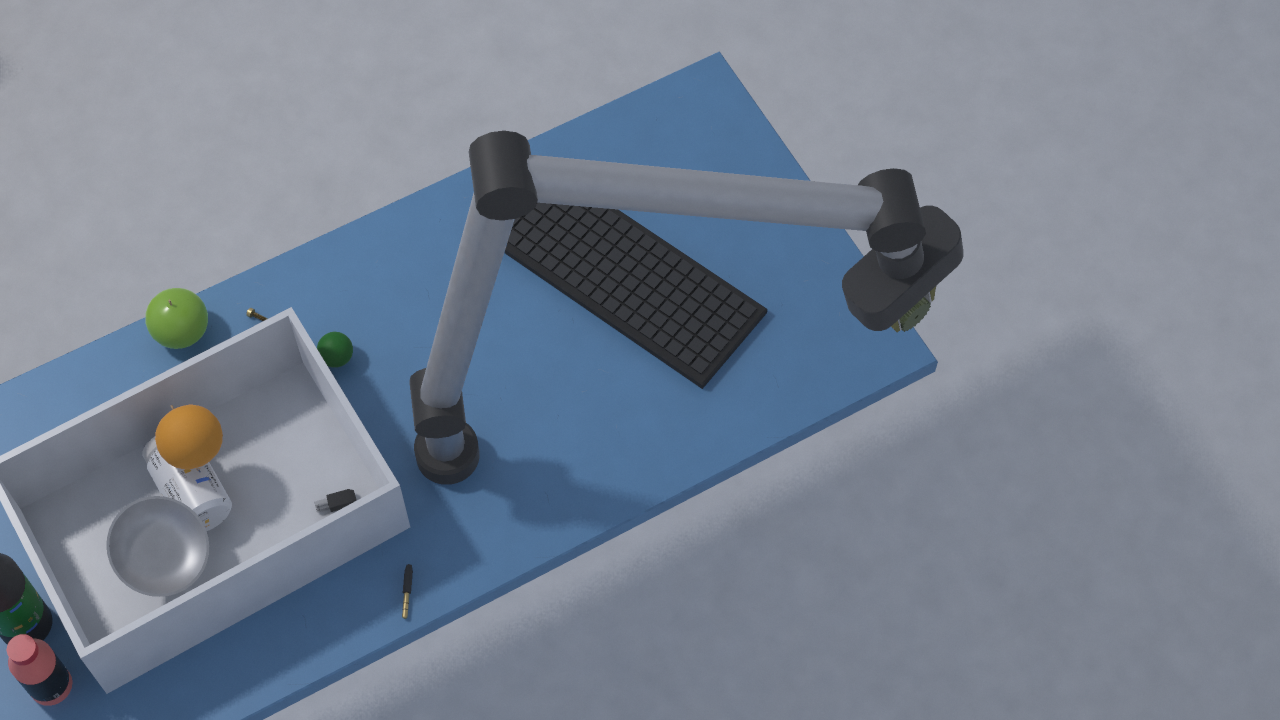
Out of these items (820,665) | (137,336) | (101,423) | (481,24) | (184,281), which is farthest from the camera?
(481,24)

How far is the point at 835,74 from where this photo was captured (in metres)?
3.572

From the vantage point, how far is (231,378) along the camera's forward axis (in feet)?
7.793

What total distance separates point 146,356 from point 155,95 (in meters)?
1.220

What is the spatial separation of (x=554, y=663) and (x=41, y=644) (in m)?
1.048

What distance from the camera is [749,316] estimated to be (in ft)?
8.042

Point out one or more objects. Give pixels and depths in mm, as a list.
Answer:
- plug (407,589): 2299 mm
- gear (915,314): 2225 mm

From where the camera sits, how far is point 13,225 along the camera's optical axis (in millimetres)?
3427

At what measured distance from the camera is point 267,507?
7.715 feet

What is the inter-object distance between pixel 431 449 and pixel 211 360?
0.268m

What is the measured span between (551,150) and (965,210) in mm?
1090

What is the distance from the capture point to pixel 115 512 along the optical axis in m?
2.348

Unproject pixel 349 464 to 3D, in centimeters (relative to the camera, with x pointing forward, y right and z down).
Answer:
(237.6, -33.7, 12.1)

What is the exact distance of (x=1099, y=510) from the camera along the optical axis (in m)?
3.197

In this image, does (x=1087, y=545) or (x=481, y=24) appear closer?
(x=1087, y=545)

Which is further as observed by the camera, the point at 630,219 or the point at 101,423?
the point at 630,219

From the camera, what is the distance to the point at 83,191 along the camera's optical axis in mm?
3458

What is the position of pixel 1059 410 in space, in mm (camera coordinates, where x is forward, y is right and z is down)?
(3276, 672, 81)
